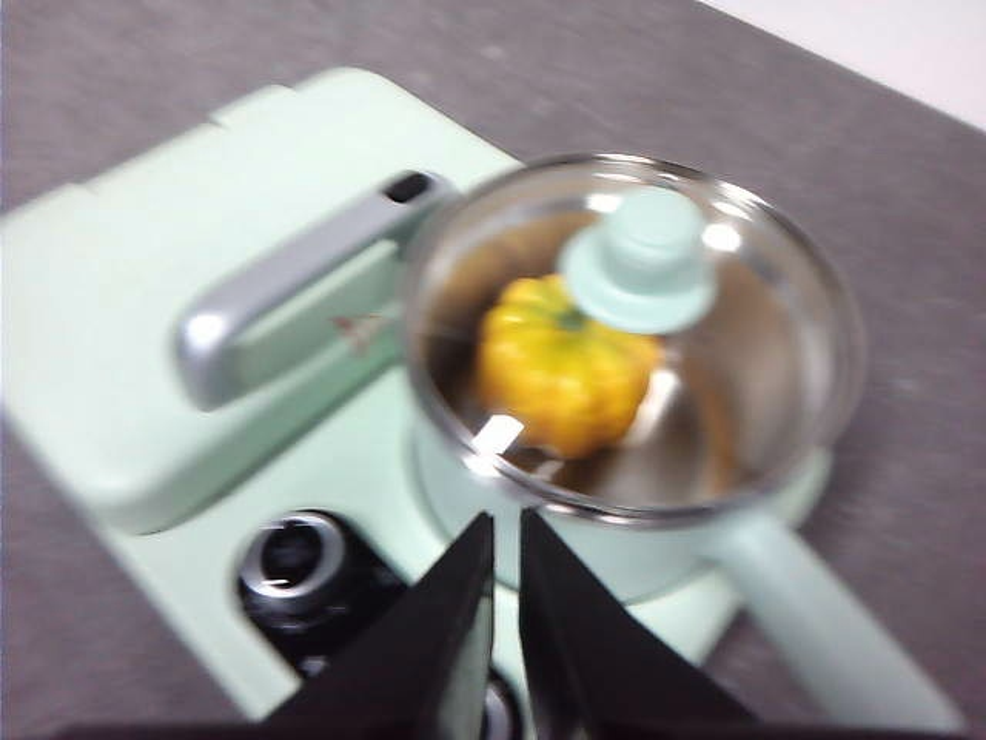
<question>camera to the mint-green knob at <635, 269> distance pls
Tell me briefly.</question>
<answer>Measured from the camera, the mint-green knob at <635, 269> is 207 mm away.</answer>
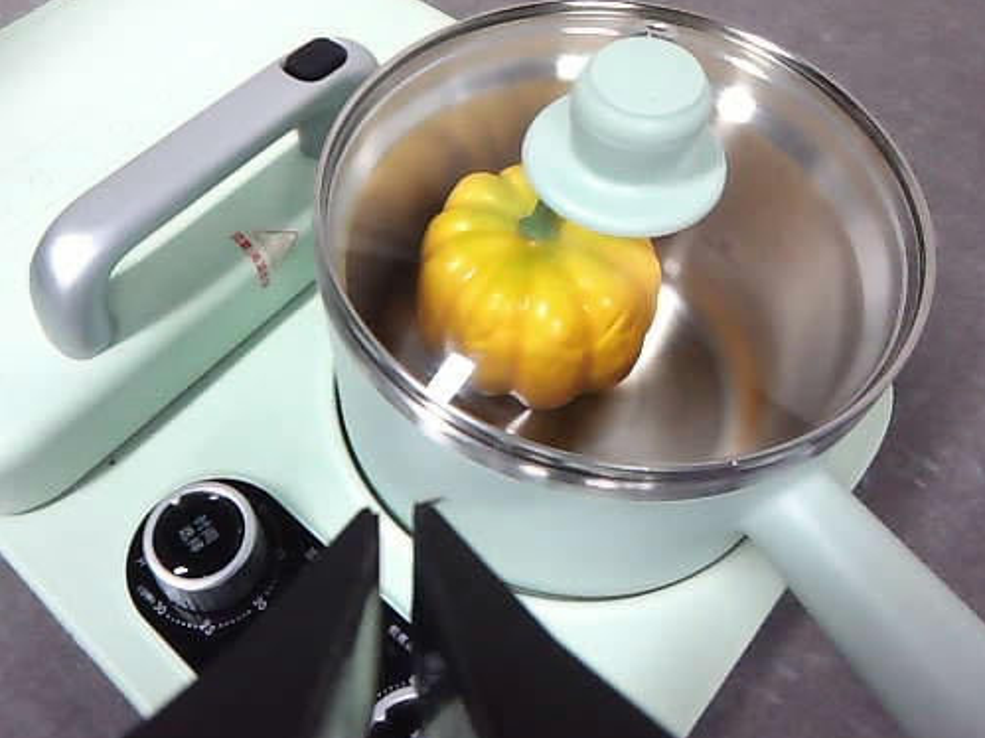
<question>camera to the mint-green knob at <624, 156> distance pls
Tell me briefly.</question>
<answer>Measured from the camera, the mint-green knob at <624, 156> is 201 mm away.</answer>
